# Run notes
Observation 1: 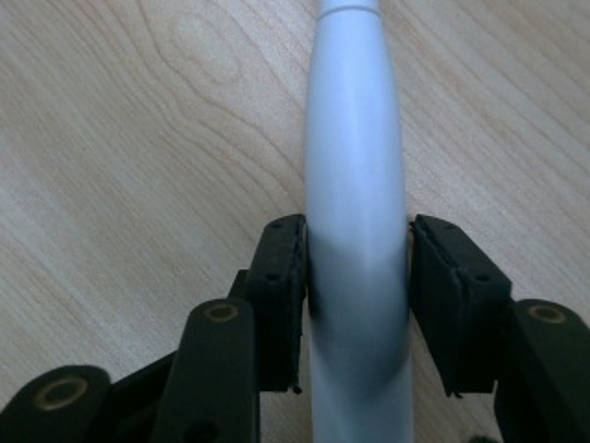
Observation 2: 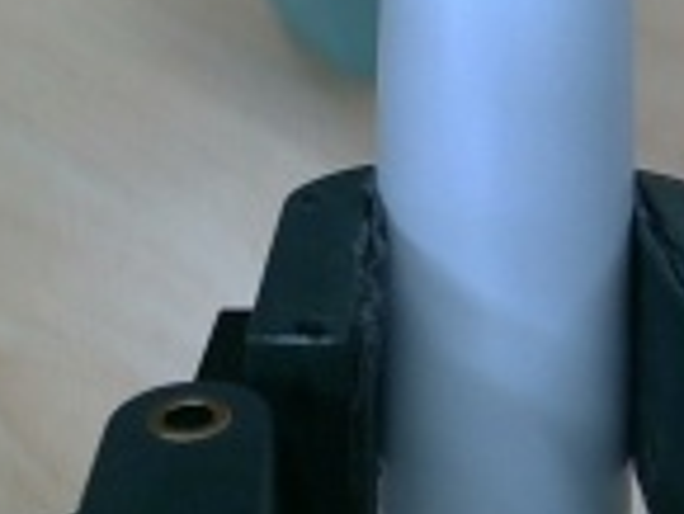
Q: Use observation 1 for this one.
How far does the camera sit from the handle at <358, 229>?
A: ~82 mm
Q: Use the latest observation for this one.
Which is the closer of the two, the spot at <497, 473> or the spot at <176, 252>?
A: The spot at <497, 473>
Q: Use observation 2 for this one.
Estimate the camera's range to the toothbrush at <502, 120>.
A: ~89 mm
